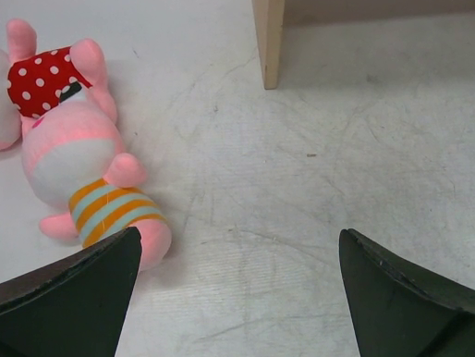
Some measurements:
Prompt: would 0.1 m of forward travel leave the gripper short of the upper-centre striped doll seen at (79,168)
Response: Yes

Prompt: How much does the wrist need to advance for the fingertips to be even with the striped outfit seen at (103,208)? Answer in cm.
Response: 10.2 cm

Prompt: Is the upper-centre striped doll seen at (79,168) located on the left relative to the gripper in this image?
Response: Yes

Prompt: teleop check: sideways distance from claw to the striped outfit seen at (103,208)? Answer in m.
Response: Left 0.124 m

